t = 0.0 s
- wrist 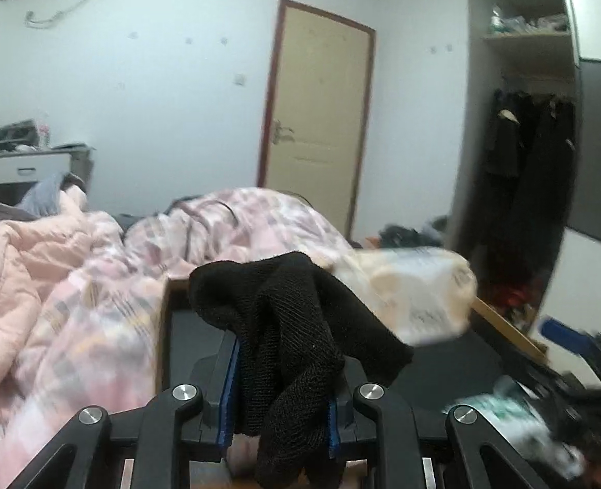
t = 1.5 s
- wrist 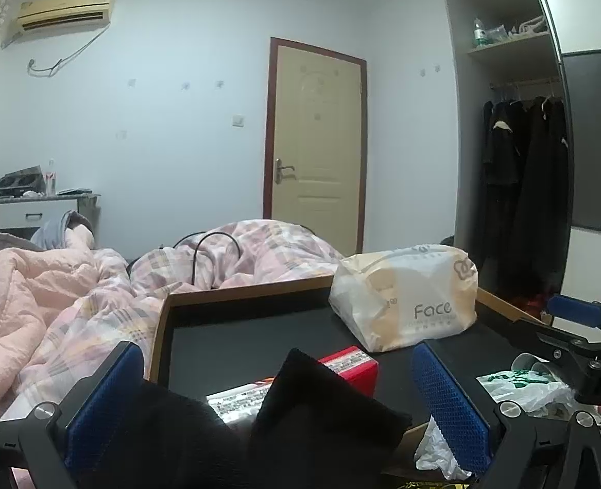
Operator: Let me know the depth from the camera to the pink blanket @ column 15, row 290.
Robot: 27.8 centimeters.
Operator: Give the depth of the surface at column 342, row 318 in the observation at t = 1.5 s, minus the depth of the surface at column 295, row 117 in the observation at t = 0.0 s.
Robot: -198.4 centimeters.
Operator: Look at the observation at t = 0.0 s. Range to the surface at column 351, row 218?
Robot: 280.5 centimeters.
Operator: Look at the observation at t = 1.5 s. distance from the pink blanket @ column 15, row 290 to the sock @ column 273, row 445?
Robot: 38.1 centimeters.
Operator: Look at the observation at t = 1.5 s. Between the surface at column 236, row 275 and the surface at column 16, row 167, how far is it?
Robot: 214.4 centimeters.
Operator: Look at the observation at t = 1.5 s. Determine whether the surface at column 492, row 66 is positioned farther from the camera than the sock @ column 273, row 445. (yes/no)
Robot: Yes.
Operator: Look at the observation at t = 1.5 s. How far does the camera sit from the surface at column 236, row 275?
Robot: 55.3 centimeters.
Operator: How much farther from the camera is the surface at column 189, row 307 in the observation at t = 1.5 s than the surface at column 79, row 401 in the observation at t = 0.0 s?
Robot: 16.9 centimeters.
